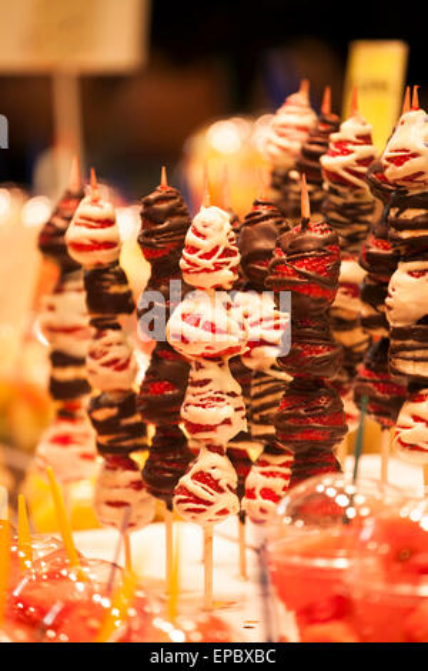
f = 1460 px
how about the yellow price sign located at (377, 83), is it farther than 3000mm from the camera No
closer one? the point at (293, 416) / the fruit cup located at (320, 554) It's the fruit cup located at (320, 554).
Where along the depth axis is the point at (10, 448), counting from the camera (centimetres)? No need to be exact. I'd estimate 144cm.
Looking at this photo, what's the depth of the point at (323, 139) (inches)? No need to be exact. Roughly 40in.
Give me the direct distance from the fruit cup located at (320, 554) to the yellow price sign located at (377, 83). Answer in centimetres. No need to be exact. About 61cm apart.
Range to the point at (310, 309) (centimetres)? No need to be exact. The point at (310, 309) sits about 88cm away.
